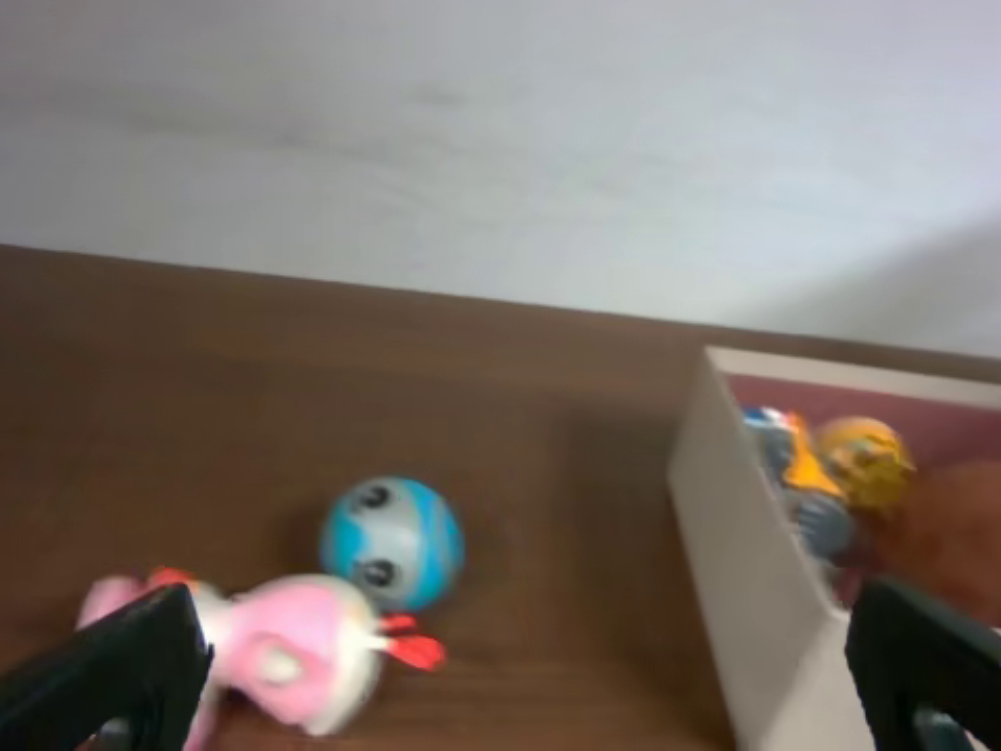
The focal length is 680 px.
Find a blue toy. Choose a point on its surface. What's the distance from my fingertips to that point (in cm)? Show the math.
Where the fingertips would meet: pixel (527, 616), depth: about 9.5 cm
Blue toy: pixel (391, 541), depth: about 27.5 cm
Forward = object depth - fingertip depth = 27.5 - 9.5 = 18.0 cm
Right of the fingertips: about -5.7 cm
Down from the fingertips: about 3.3 cm
Distance = sqrt(forward^2 + right^2 + down^2) = sqrt(18.0^2 + (-5.7)^2 + 3.3^2) = 19.2 cm
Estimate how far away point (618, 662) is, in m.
0.301
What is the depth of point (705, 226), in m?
0.607
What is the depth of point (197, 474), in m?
0.368
